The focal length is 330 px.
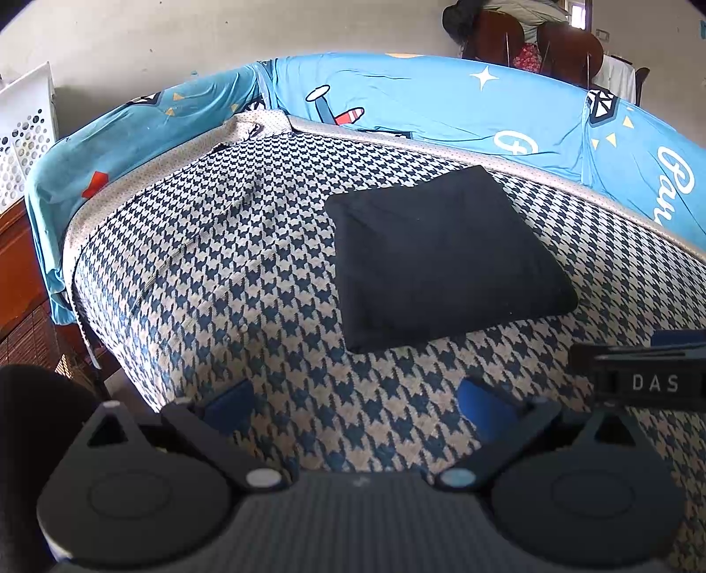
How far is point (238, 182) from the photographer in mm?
459

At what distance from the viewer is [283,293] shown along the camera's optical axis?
29.8 cm

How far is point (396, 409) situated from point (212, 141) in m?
0.640

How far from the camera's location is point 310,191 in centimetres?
44.2

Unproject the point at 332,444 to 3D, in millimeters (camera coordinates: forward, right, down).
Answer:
(203, -18, 93)

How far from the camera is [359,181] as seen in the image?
1.478 ft

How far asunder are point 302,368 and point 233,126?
2.052 ft

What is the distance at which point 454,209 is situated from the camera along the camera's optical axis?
33.2 cm

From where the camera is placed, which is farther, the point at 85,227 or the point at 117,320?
the point at 85,227

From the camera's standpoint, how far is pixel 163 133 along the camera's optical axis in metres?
0.484

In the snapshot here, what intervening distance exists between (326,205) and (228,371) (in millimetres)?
221

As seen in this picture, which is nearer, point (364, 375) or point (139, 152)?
point (364, 375)

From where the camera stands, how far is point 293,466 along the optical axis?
197mm

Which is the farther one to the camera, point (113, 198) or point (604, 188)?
point (113, 198)

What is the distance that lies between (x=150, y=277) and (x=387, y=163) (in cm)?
38.2

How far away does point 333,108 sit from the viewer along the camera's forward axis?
1.997 ft

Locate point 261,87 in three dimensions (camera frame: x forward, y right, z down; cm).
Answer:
(62.6, -23.1, -51.0)
